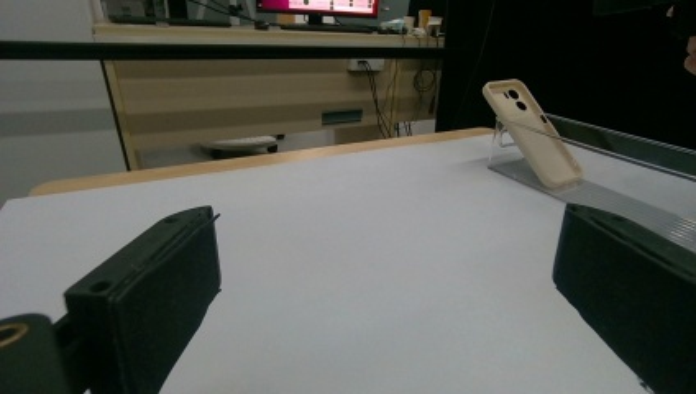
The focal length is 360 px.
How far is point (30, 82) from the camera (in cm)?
109.3
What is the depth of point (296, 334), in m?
0.222
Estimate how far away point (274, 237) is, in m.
0.320
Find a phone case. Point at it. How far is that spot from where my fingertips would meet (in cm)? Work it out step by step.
Where the fingertips would meet: pixel (381, 217), depth ≈ 11.2 cm
Phone case: pixel (511, 100), depth ≈ 50.1 cm
Forward = object depth - fingertip depth = 50.1 - 11.2 = 38.9 cm
Right of the fingertips ≈ 22.2 cm
Down from the fingertips ≈ -14.1 cm
Distance = √(forward² + right² + down²) = √(38.9² + 22.2² + (-14.1)²) = 47.0 cm
